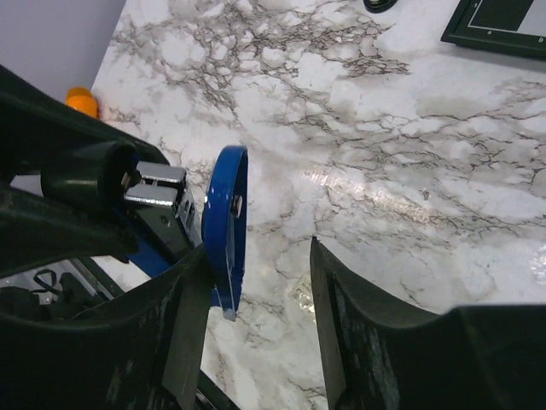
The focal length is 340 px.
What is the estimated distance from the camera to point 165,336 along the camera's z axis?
0.082m

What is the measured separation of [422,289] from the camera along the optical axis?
0.908ft

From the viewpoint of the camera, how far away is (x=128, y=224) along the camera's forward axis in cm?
11.4

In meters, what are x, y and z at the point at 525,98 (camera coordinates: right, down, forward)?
(0.197, -0.085, 0.261)

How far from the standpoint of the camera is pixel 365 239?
0.308 metres

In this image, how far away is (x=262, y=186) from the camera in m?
0.378

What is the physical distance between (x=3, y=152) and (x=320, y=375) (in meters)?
0.297

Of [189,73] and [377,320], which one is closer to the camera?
[377,320]

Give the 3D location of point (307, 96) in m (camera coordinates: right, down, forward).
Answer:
(0.035, -0.120, 0.366)

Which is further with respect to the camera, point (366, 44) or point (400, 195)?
point (366, 44)

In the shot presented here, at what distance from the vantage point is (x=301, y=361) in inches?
12.63

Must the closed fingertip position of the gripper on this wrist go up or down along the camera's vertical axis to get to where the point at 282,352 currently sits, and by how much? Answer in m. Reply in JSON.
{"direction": "down", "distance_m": 0.125}

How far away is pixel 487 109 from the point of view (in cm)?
27.3

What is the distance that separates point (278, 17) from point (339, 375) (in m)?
0.423

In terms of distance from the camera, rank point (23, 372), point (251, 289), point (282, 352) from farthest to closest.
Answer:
point (251, 289) > point (282, 352) > point (23, 372)

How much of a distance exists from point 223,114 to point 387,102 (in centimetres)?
20.5

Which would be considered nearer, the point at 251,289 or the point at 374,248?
the point at 374,248

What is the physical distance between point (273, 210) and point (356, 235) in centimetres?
9.6

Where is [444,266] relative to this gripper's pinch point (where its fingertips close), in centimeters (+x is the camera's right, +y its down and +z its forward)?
(14.4, 2.9, 12.2)

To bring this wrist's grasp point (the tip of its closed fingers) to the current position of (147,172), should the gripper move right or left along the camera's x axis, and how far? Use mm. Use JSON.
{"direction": "left", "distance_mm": 37}

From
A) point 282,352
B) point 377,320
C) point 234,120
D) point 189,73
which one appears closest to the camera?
point 377,320

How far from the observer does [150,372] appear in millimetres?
73

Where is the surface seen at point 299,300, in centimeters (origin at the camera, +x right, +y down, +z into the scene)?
(2.4, 9.3, 33.2)

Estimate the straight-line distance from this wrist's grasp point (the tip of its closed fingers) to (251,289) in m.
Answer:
0.227

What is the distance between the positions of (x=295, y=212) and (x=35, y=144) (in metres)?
0.263

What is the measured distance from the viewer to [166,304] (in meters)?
0.084

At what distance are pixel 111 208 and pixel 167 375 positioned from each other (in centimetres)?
5.5
